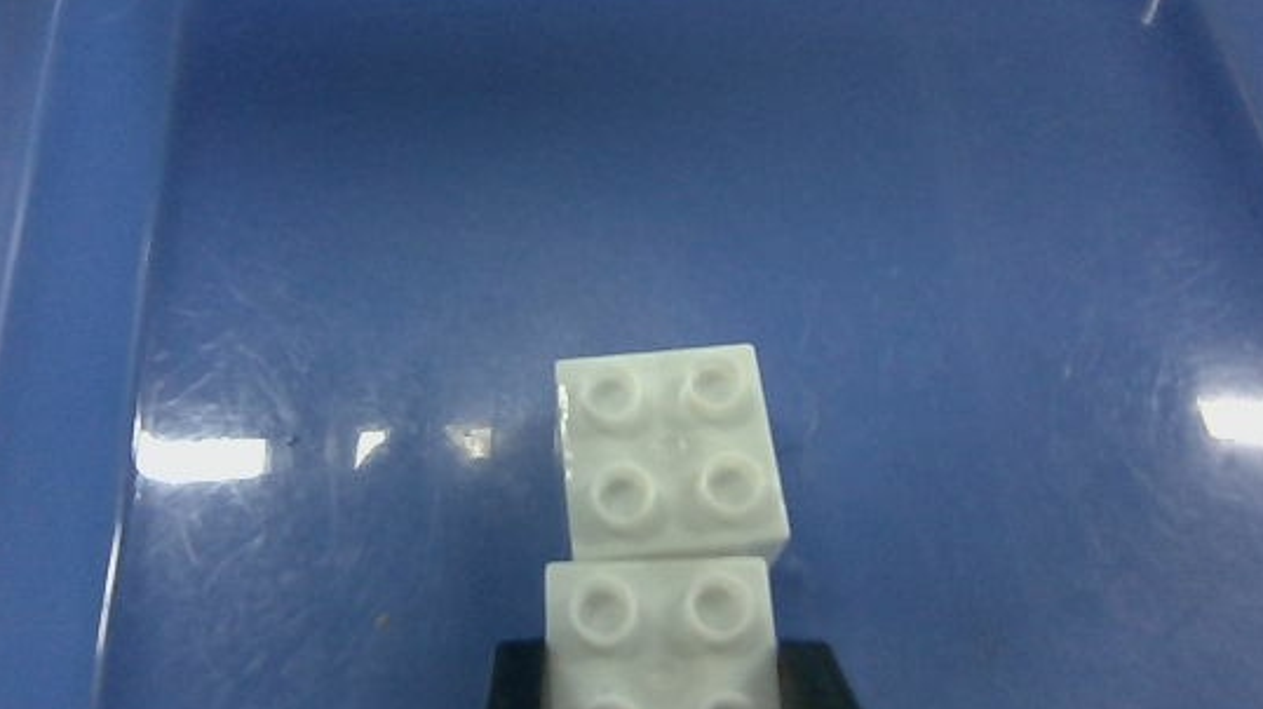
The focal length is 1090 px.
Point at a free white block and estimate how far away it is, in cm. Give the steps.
Location: (672, 466)
Edges: (563, 466), (774, 448)
Size in the image = √((774 − 563)² + (466 − 448)²) = 212 px
Actual size ≈ 3.2 cm
Depth = focal length × actual size ÷ size in the image = 1090 × 3.2 ÷ 212 = 16.5 cm
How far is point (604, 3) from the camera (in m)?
0.23
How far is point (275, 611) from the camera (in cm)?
17.1
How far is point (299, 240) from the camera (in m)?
0.20
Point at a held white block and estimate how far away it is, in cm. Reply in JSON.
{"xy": [665, 656], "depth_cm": 14.6}
